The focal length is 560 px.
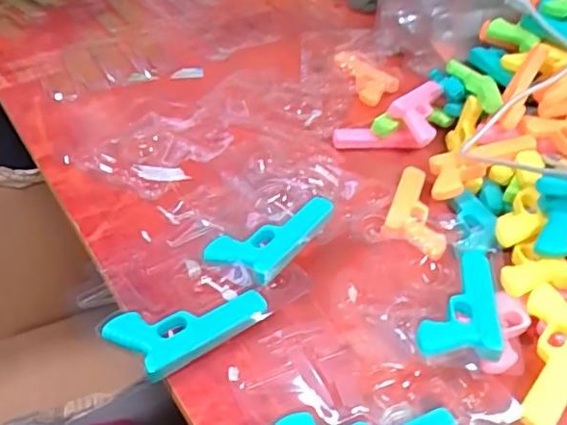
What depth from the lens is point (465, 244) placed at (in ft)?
1.697

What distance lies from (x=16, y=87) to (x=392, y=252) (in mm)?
531

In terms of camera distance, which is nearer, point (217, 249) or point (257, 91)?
point (217, 249)

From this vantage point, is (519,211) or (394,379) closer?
(394,379)

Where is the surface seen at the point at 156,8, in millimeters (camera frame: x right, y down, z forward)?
(-207, -334, 916)

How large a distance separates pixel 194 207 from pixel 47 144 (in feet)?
0.672

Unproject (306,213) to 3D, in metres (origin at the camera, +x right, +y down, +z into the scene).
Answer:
(0.021, 0.001, 0.505)

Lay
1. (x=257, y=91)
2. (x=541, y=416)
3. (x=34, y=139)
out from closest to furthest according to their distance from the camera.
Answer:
(x=541, y=416)
(x=34, y=139)
(x=257, y=91)

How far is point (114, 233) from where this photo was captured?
0.534m

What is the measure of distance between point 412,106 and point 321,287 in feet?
0.923

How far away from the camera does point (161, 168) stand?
1.984 feet

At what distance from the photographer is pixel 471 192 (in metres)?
0.580

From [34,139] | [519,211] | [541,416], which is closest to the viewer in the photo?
[541,416]

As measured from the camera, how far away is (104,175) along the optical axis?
572 mm

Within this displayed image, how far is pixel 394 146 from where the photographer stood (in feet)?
2.109

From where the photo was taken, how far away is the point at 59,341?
93.3 centimetres

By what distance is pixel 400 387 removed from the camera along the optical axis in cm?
41.8

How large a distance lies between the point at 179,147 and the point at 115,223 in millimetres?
119

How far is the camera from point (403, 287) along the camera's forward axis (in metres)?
0.476

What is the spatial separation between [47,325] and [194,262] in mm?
557

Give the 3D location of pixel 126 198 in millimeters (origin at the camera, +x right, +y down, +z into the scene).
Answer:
(-157, -14, 563)

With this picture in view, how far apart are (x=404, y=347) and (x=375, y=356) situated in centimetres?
2.7

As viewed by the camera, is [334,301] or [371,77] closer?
[334,301]
